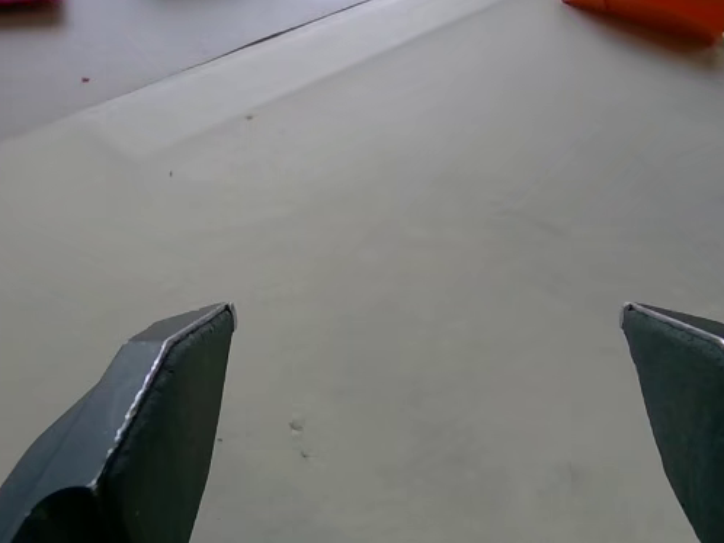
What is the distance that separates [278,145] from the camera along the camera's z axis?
28.3 cm

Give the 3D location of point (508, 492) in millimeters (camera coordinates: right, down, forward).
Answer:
(43, 66, 167)

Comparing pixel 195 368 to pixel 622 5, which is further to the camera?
pixel 622 5

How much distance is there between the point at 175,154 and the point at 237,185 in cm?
3.8

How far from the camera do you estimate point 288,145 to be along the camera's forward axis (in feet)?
0.93

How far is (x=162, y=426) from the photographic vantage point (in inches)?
2.74

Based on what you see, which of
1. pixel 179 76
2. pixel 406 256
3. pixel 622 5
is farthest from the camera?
pixel 622 5

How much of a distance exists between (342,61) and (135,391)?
0.30 meters

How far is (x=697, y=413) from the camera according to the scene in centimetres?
7.7

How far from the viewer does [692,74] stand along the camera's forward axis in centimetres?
35.1

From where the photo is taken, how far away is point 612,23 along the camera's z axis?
0.40 metres

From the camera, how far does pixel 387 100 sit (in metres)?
0.31

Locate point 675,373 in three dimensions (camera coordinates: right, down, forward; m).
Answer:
(0.047, 0.015, 0.084)

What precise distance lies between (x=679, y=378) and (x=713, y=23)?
0.36 m

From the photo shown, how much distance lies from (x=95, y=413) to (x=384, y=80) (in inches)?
11.50

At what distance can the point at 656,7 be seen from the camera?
0.37 m

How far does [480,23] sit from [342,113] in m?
0.14

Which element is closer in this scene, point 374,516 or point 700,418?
point 700,418

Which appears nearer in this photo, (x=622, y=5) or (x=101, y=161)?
(x=101, y=161)

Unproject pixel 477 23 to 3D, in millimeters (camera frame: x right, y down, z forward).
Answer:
(77, -165, 381)

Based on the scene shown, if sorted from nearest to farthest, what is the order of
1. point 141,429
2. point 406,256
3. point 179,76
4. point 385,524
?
point 141,429 → point 385,524 → point 406,256 → point 179,76

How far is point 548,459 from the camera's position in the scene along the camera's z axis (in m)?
0.17

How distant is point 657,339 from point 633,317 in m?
0.01
